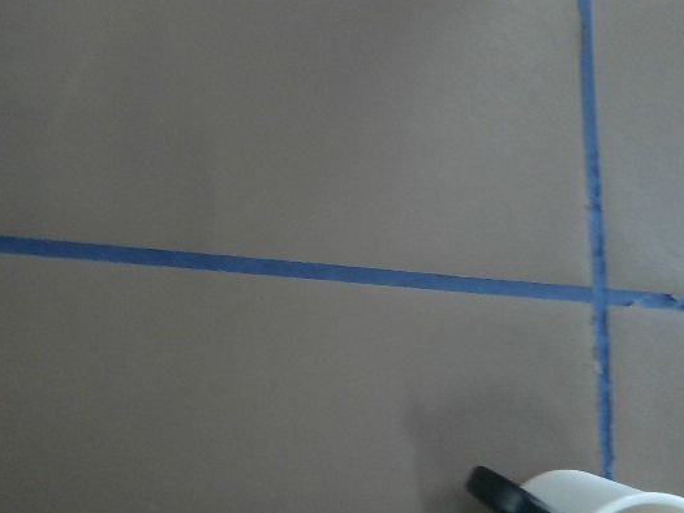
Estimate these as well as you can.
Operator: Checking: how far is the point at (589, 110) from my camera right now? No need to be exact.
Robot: Looks like 16 inches.
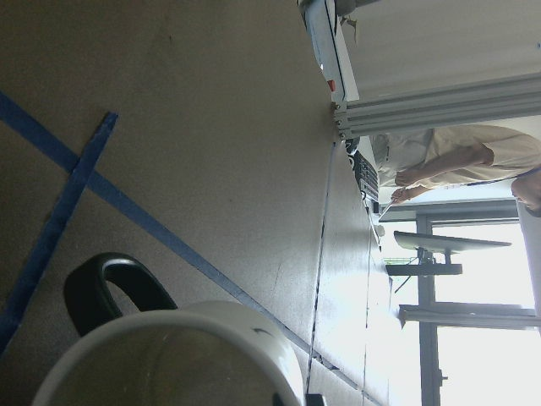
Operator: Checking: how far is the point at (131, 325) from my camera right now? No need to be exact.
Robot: Looks like 5 inches.
